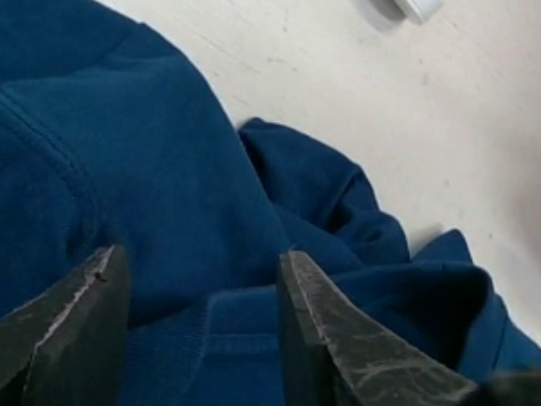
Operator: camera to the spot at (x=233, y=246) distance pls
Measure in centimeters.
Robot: 23
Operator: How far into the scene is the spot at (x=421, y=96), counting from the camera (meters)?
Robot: 0.36
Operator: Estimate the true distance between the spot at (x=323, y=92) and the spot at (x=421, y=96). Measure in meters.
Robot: 0.06
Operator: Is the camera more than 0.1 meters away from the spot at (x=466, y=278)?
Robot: yes
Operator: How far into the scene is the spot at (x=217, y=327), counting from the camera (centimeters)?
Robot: 21
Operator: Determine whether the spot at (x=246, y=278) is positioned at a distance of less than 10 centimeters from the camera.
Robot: no
